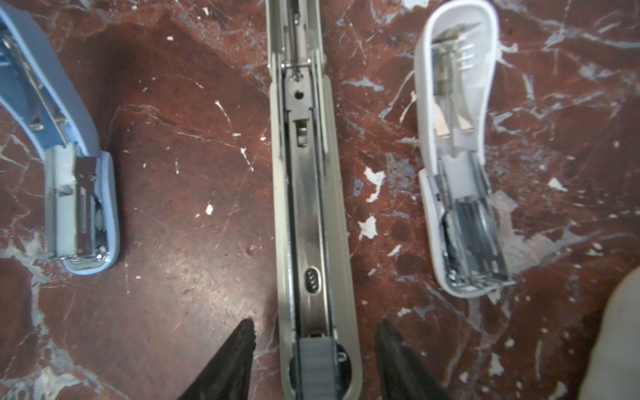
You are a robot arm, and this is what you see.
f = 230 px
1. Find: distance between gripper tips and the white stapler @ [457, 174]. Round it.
0.09 m
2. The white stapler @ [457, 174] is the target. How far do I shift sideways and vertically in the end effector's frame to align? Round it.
right: 0.07 m, up: 0.05 m
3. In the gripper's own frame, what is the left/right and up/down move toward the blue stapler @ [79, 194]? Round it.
left: 0.11 m, up: 0.04 m
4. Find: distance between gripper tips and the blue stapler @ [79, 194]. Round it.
0.12 m
